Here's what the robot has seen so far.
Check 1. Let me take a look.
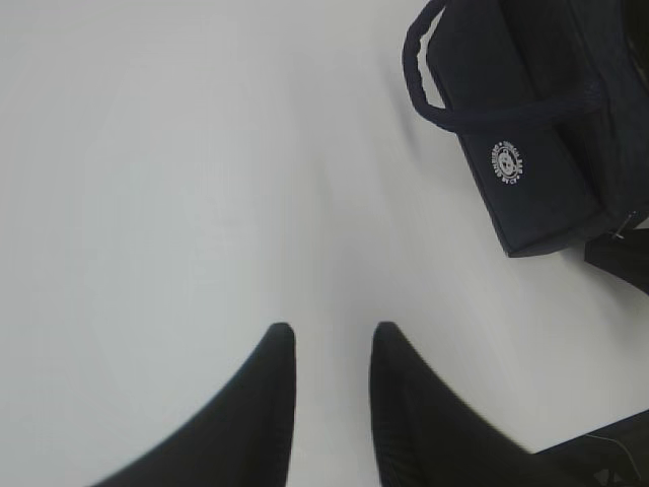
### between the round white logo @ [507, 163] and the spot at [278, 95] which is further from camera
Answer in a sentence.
It's the spot at [278, 95].

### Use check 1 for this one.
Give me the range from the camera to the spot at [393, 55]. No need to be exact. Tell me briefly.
Roughly 0.50m from the viewpoint.

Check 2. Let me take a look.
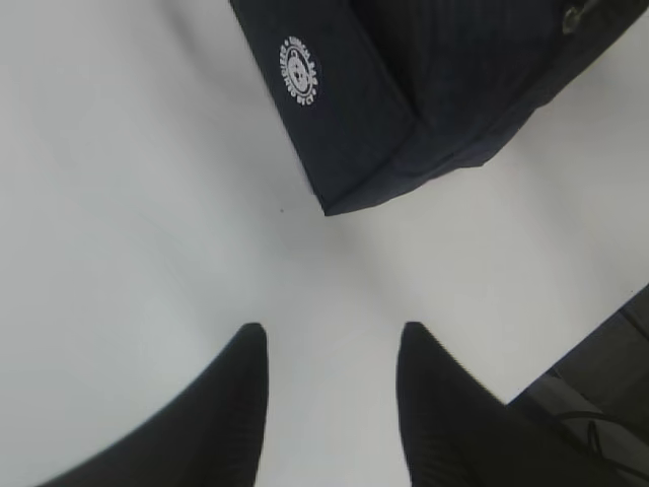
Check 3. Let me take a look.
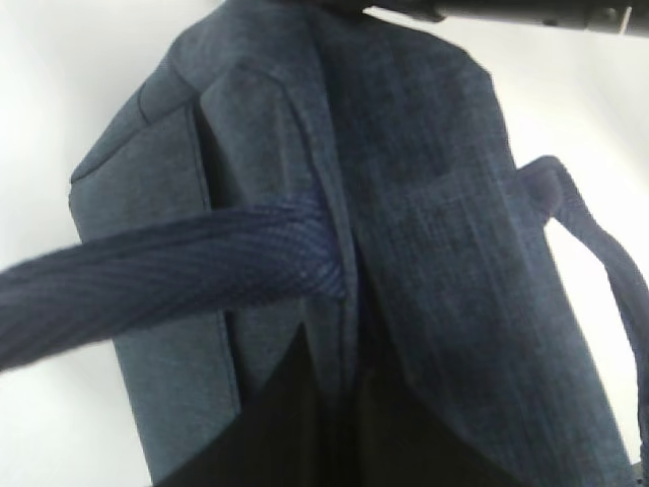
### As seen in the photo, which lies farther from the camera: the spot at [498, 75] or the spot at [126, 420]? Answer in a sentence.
The spot at [498, 75] is the farther one.

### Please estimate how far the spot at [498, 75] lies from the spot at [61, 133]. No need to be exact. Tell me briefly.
Straight line: 0.26m.

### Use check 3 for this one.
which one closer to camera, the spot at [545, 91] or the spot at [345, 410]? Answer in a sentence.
The spot at [345, 410] is nearer the lens.

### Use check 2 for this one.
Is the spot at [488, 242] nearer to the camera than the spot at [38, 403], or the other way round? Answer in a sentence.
The spot at [38, 403] is nearer.

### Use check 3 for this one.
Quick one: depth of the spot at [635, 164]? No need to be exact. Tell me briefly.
Maybe 0.37m.

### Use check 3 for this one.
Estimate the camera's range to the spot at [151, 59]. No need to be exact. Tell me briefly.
Roughly 0.25m from the viewpoint.

